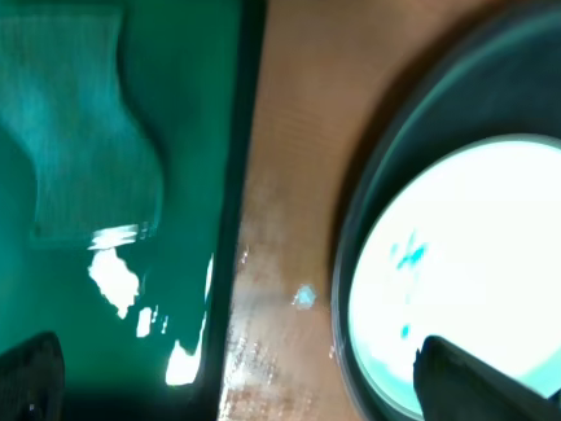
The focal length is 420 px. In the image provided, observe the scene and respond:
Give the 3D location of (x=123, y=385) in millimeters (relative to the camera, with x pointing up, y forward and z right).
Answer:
(-112, 261, -100)

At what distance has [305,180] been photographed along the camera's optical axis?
25.9 cm

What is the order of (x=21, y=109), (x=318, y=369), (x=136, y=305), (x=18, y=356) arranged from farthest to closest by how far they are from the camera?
(x=318, y=369)
(x=136, y=305)
(x=21, y=109)
(x=18, y=356)

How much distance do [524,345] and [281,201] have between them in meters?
0.205

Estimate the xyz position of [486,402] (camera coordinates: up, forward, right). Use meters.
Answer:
(-0.032, 0.073, 0.034)

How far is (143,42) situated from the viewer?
0.724 feet

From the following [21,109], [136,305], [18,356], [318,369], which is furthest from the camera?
[318,369]

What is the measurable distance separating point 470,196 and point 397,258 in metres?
0.061

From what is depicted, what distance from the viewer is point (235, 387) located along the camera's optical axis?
0.932ft

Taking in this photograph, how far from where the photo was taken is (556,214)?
0.296m

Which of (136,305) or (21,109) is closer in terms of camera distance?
(21,109)

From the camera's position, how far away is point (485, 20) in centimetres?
26.1

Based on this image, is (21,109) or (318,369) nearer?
(21,109)

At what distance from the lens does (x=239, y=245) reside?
0.854 feet

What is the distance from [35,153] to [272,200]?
5.33 inches

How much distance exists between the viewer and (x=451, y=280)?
29.0cm

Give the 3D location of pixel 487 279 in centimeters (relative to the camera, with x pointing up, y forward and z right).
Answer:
(-4.6, 29.6, 13.8)

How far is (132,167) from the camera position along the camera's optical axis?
0.229 m

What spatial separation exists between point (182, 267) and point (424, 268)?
0.156 meters

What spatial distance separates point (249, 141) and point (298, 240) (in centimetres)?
6.9

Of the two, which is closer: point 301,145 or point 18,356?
point 18,356

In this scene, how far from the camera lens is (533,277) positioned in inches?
11.94

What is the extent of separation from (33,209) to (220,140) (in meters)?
0.114
